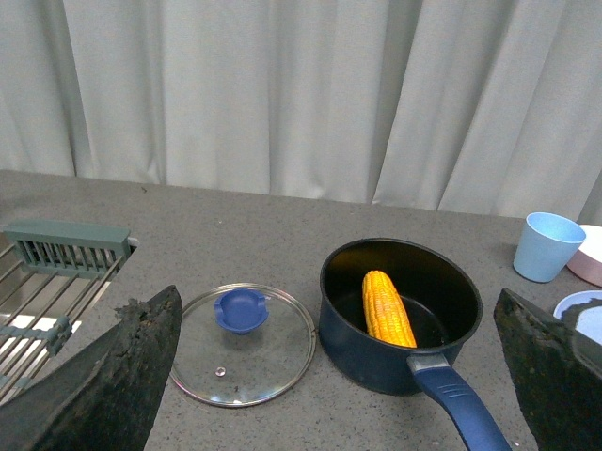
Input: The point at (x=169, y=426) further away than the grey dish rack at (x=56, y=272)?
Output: No
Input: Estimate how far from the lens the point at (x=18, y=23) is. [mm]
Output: About 585 millimetres
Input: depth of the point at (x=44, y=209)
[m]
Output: About 0.644 metres
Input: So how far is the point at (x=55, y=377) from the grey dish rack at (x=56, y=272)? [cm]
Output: About 66.6 centimetres
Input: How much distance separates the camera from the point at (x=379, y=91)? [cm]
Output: About 60.1 centimetres
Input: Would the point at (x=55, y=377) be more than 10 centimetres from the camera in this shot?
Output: No
